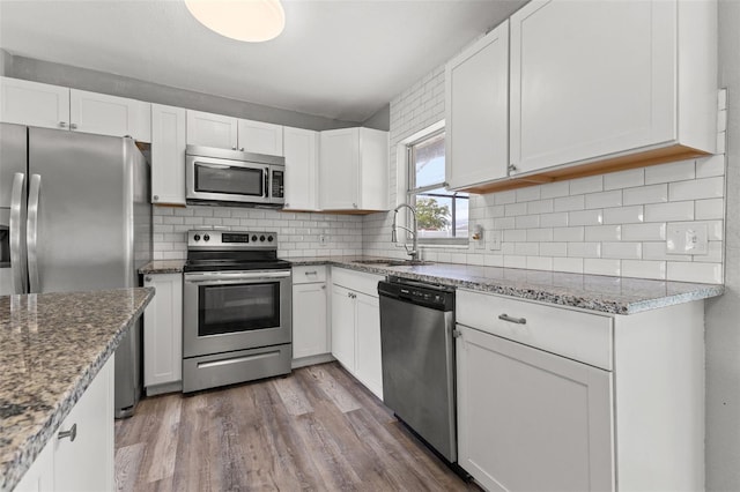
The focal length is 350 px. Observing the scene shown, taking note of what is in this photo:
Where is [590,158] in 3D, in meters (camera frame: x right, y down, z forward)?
(0.89, -0.35, 1.42)

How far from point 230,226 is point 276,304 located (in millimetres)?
947

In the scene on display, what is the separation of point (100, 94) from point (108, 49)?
33cm

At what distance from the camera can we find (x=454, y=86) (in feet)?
6.93

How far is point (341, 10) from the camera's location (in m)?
2.09

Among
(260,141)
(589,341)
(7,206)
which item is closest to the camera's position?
(589,341)

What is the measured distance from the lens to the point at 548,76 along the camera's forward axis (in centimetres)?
156

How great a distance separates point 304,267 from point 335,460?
1.58m

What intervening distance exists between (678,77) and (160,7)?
2572 millimetres

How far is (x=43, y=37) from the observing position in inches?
94.4

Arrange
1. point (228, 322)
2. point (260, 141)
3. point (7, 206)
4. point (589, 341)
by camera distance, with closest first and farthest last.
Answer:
1. point (589, 341)
2. point (7, 206)
3. point (228, 322)
4. point (260, 141)

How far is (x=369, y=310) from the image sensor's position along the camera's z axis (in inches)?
96.1

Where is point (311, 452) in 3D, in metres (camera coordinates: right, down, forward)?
(-0.31, 1.08, 1.85)

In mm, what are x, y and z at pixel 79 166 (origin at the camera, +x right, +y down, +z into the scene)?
(-1780, -485, 2160)

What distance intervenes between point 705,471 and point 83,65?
14.5 ft

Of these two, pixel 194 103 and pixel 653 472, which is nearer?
pixel 653 472

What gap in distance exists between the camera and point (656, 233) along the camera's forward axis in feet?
4.82

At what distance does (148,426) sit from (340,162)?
2473 millimetres

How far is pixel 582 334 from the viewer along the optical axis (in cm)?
110

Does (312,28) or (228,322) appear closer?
(312,28)

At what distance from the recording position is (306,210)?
3.44m

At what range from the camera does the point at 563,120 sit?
4.95 feet

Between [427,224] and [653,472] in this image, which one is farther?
[427,224]
